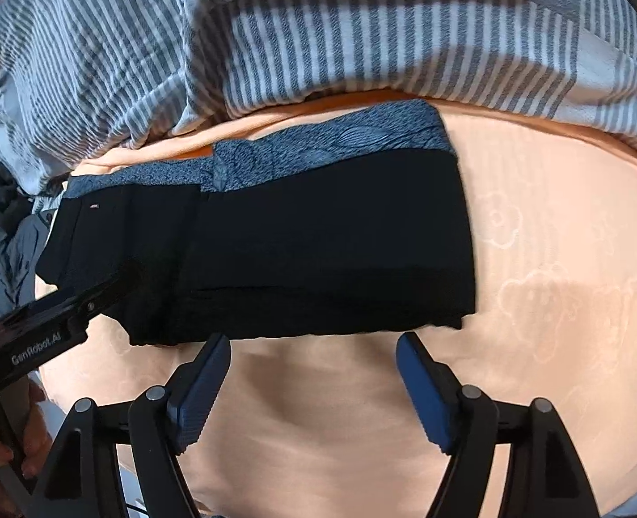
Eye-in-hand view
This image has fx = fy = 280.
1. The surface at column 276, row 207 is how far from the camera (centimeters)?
20.2 centimeters
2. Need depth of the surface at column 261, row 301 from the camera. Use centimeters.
19.9 centimeters
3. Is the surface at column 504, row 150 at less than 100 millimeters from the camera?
No
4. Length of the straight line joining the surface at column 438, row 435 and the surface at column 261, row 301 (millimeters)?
157 millimeters
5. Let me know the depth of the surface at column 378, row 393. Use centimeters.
17.4 centimeters
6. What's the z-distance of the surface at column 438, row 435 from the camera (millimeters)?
65 millimeters
